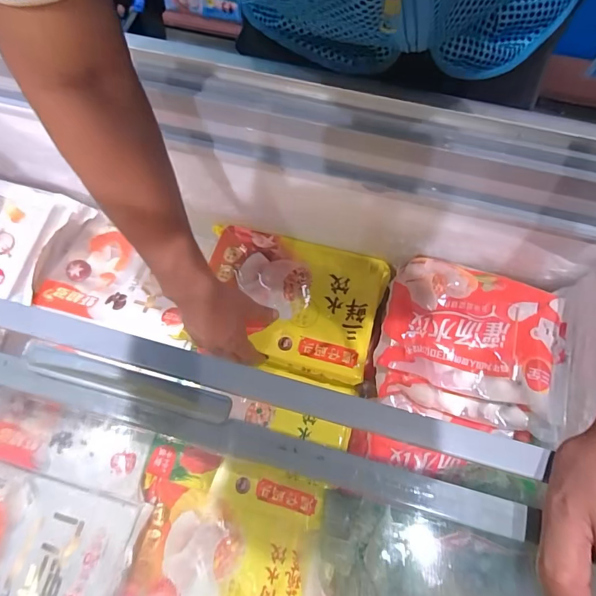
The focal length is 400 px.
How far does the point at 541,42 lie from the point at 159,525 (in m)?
0.777

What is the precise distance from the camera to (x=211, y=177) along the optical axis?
1.817 ft

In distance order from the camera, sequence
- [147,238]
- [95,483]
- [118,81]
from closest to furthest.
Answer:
[118,81]
[147,238]
[95,483]

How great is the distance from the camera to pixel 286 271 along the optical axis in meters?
0.625

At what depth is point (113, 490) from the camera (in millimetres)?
559

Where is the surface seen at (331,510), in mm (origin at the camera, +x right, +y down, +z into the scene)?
(46, 287, 540)

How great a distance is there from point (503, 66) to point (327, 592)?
0.668 m

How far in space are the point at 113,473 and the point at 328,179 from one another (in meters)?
0.506

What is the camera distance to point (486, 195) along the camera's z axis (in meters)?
0.462

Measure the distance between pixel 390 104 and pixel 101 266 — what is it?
0.520 metres

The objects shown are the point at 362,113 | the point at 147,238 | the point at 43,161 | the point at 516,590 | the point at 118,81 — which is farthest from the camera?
the point at 43,161

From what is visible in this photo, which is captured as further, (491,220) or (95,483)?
(95,483)

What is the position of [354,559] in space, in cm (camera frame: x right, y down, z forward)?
(6.9, 31.9, 48.8)

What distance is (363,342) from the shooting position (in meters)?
0.579

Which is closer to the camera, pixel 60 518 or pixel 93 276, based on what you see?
pixel 60 518

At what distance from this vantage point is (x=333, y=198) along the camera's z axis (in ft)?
1.731

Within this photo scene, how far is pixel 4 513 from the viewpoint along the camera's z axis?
52.3 cm

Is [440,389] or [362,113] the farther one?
[440,389]

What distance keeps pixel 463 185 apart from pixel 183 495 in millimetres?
570

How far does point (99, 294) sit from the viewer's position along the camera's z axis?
0.646 meters

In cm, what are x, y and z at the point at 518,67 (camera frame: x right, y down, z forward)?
(24.8, -25.9, 44.8)

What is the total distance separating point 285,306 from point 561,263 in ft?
1.243

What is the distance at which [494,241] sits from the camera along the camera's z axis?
1.704 ft
